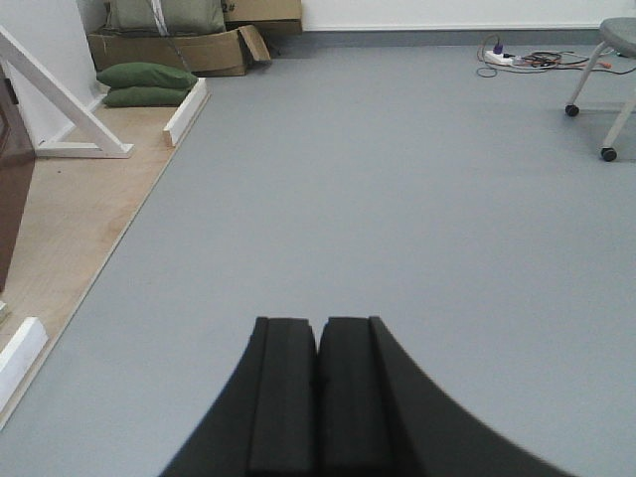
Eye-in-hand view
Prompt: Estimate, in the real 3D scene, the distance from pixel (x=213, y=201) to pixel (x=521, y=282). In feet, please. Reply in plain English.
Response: approx 3.6 feet

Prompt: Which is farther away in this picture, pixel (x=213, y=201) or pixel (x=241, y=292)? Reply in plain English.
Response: Pixel (x=213, y=201) is the farther one.

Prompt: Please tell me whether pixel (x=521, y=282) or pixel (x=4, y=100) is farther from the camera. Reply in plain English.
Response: Pixel (x=4, y=100), I'd say.

